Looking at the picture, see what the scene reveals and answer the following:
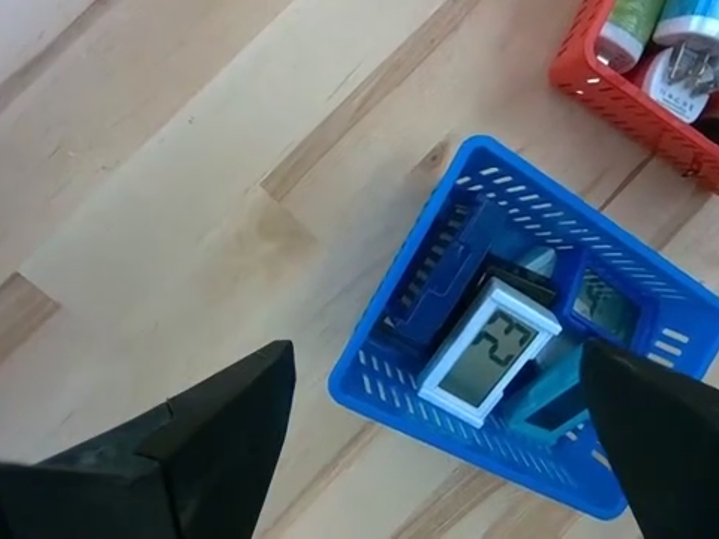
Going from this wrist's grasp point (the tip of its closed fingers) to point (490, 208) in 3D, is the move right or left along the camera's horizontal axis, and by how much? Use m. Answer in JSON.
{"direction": "right", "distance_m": 0.032}

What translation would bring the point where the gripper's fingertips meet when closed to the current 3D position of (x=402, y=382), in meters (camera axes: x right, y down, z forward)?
(0.001, 0.032, 0.113)

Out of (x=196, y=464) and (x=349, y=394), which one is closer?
(x=196, y=464)

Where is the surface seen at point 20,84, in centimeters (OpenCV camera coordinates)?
(-13.4, -7.4, 20.3)

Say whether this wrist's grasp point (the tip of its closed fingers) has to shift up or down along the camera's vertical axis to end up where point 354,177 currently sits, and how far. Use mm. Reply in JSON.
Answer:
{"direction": "up", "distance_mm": 63}

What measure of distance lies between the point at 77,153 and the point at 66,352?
0.086m

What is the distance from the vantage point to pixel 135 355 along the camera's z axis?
226 mm

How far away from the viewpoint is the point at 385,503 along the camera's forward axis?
0.257 metres

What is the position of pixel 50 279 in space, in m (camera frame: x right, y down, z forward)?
(-0.131, 0.004, 0.216)

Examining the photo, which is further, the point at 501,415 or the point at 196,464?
the point at 501,415

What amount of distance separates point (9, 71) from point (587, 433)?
0.306m

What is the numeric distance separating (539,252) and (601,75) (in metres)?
0.083

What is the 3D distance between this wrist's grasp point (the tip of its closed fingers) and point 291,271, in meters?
0.134

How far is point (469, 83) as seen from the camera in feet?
0.753

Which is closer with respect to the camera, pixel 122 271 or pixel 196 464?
pixel 196 464

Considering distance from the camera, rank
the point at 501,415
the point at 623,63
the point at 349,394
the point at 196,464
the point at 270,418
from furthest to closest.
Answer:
1. the point at 501,415
2. the point at 623,63
3. the point at 349,394
4. the point at 270,418
5. the point at 196,464

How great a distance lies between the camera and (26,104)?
204 mm

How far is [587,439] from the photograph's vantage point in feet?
0.782

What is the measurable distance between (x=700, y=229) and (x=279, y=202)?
23.4 centimetres

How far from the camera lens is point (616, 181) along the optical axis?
0.819 ft

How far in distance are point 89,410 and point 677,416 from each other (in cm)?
23.5

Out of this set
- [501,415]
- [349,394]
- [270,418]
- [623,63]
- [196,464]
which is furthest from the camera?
[501,415]

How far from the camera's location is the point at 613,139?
246mm

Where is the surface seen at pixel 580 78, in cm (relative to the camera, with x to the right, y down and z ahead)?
(9.7, -8.3, 20.5)

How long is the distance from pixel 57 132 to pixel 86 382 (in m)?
0.108

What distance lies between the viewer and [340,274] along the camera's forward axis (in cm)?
23.4

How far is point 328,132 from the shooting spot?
22.4 centimetres
